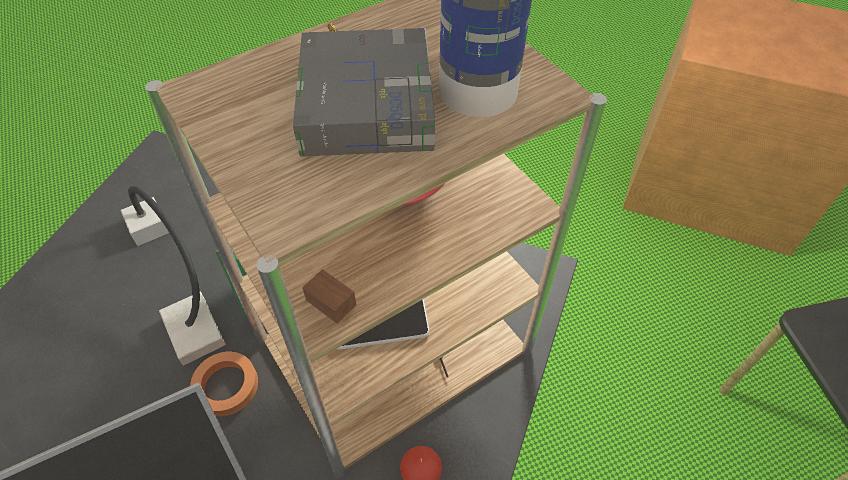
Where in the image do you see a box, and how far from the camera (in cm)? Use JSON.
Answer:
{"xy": [364, 93], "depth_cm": 62.5}

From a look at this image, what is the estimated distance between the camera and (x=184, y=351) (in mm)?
1127

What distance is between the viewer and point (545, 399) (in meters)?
2.002

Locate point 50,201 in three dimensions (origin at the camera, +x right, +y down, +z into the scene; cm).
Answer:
(-151.2, -15.6, 251.3)

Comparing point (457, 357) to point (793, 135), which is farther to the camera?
point (793, 135)

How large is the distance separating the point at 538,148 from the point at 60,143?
208.8 cm

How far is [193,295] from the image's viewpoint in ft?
3.767

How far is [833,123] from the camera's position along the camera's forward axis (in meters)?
1.890

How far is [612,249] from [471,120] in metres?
1.837

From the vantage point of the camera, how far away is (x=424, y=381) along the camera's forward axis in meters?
1.112

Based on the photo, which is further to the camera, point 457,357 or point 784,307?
point 784,307

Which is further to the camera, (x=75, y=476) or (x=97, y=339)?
(x=97, y=339)

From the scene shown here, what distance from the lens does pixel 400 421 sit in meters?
1.067

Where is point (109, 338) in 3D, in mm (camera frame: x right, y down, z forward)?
(-596, 187, 1178)

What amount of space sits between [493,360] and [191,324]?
564mm

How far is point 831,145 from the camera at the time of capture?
1.946 meters

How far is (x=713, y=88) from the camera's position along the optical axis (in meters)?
1.951

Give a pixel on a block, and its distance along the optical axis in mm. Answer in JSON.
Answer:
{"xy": [329, 296], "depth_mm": 725}

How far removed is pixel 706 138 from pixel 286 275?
5.827 ft
